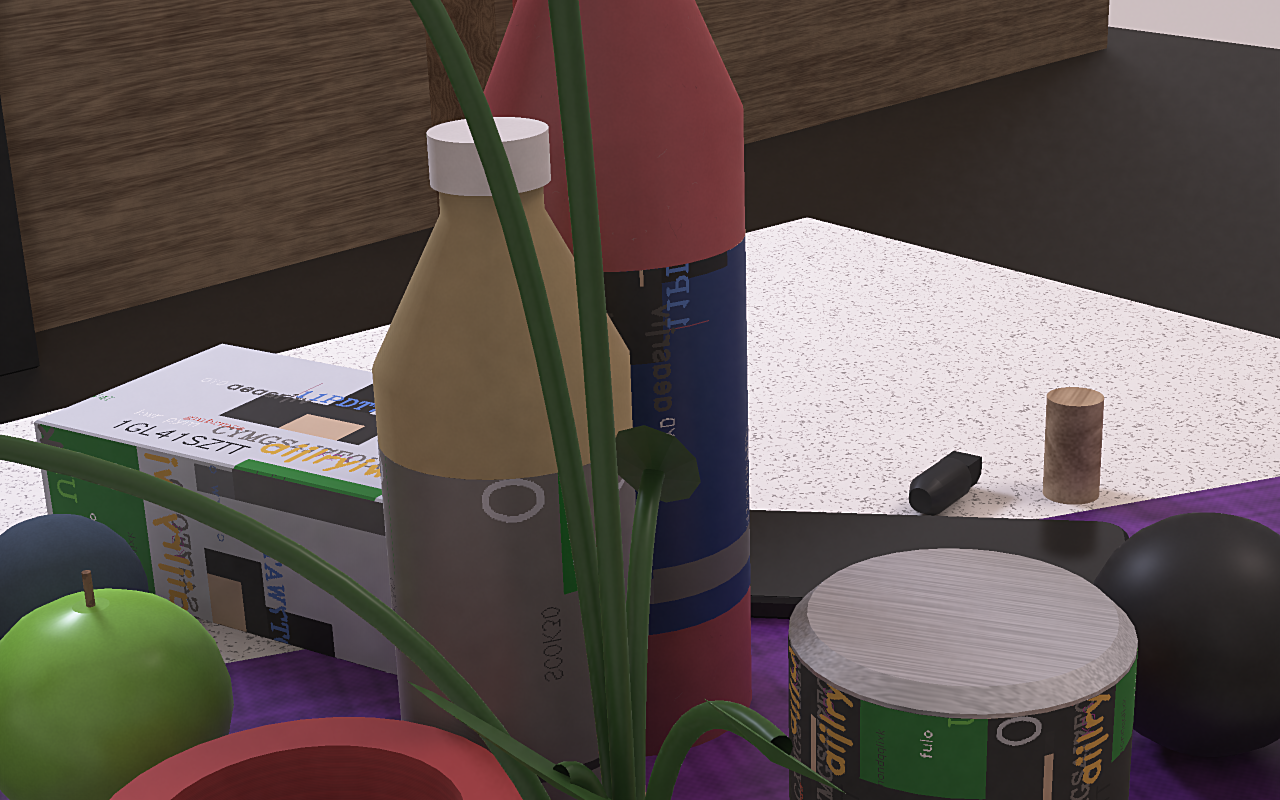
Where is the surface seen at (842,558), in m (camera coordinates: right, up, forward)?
(0.071, -0.056, 0.685)

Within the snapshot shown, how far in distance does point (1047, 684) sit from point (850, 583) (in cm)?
5.8

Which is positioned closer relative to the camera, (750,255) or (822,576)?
(822,576)

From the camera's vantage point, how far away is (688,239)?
0.531 meters

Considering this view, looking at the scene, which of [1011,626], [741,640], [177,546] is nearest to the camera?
[1011,626]

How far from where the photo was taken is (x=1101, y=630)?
0.408m

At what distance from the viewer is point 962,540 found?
27.42 inches

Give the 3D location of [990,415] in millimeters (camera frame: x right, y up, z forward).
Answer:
(150, -7, 837)

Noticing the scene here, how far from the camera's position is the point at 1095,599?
42.2 centimetres

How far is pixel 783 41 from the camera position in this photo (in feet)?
14.985

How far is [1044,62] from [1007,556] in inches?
200.98

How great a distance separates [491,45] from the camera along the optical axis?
3129mm

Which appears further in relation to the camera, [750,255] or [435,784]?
[750,255]

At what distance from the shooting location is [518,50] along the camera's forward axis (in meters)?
0.528

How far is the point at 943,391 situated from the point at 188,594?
14.03 inches

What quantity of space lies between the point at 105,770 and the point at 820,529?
0.287 metres

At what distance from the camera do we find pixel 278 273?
3656 mm
